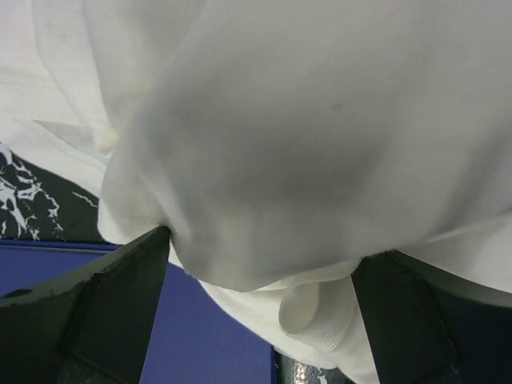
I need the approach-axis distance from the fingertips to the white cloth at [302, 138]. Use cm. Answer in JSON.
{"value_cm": 0.7}
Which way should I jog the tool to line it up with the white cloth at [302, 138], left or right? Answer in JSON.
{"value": "right"}
